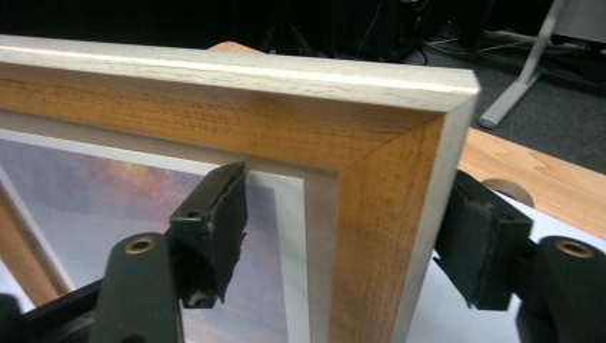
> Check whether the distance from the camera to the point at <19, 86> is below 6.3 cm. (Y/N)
N
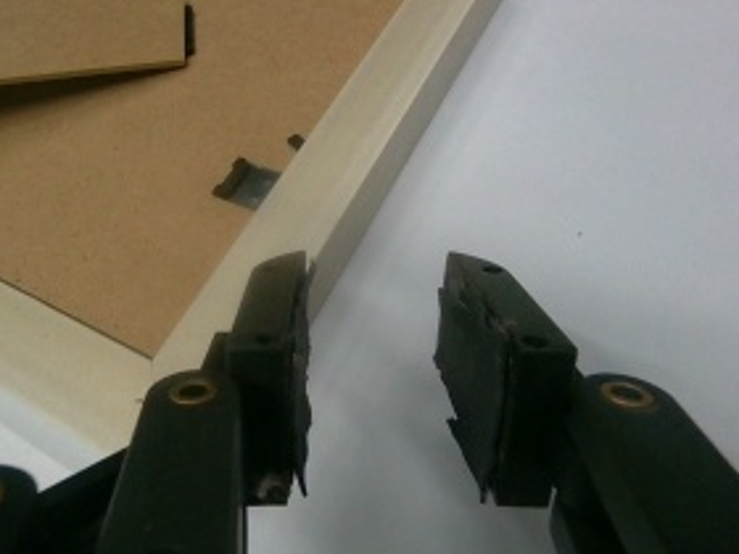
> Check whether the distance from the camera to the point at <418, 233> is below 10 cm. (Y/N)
N
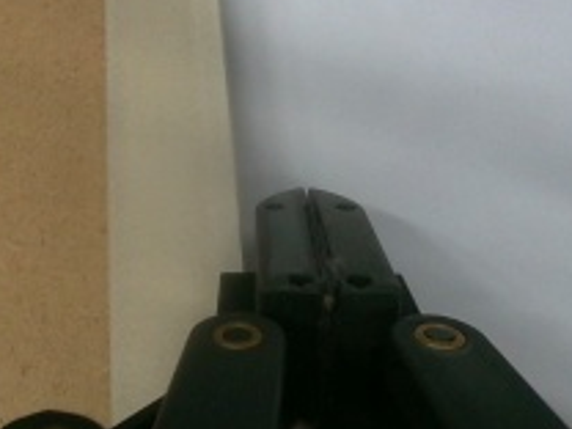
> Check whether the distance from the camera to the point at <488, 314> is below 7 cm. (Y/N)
N
